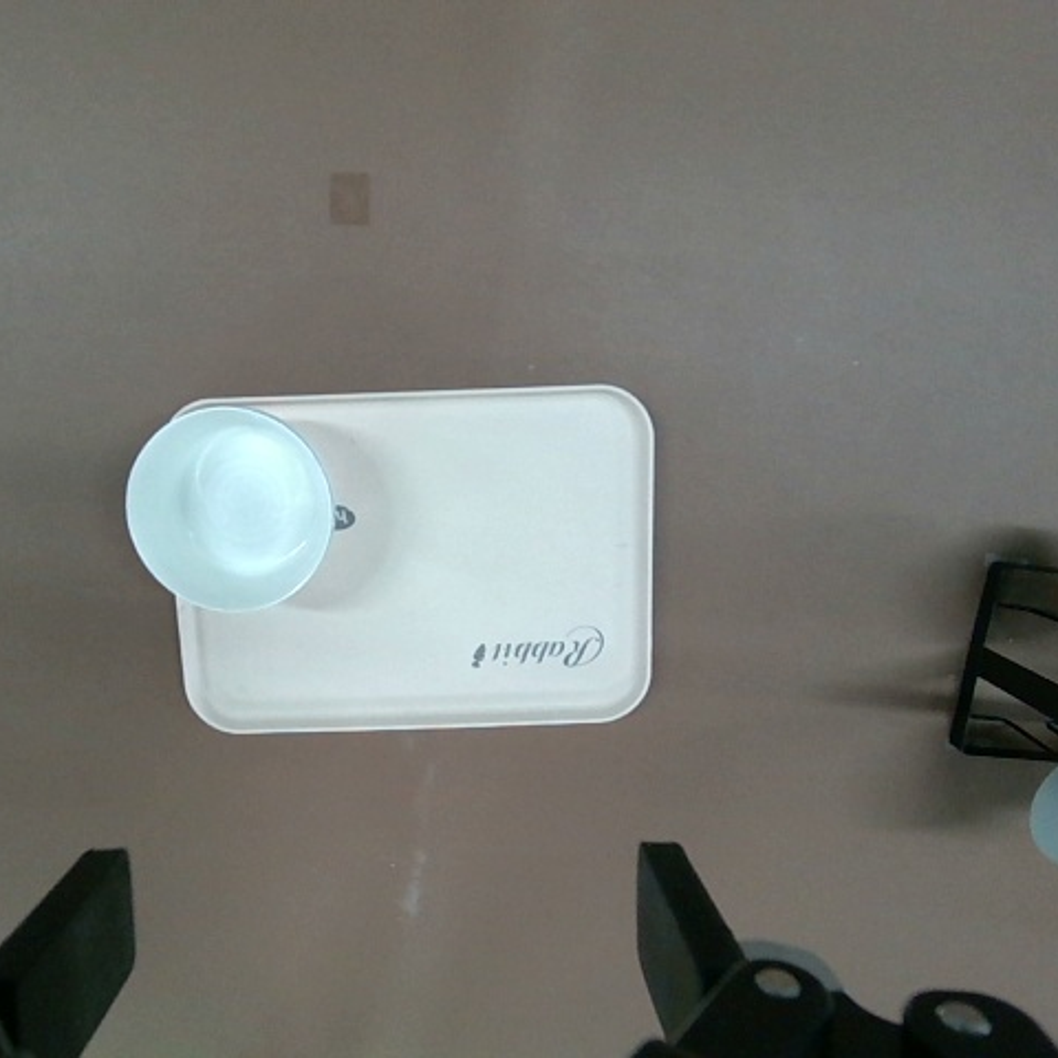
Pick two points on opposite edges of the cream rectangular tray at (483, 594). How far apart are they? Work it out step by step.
Real size ≈ 22.1 cm
Edge pixels: (410, 392), (422, 727)
Apparent size = √((422 - 410)² + (727 - 392)²) = 335 px
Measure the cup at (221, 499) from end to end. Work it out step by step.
Real size ≈ 12.1 cm
Edge pixels: (155, 434), (304, 582)
Apparent size = √((304 - 155)² + (582 - 434)²) = 210 px
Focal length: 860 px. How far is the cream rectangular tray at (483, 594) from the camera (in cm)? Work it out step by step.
Distance = focal length × real size / apparent size = 860 × 22.1 / 335 = 56.7 cm
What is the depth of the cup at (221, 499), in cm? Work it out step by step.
Distance = focal length × real size / apparent size = 860 × 12.1 / 210 = 49.6 cm
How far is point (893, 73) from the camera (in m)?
0.496
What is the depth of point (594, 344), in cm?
52.8
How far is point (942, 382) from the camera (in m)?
0.530
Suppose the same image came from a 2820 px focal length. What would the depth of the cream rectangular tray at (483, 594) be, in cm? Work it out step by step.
Distance = focal length × real size / apparent size = 2820 × 22.1 / 335 = 186.0 cm
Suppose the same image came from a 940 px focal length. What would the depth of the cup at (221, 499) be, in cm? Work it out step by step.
Distance = focal length × real size / apparent size = 940 × 12.1 / 210 = 54.2 cm
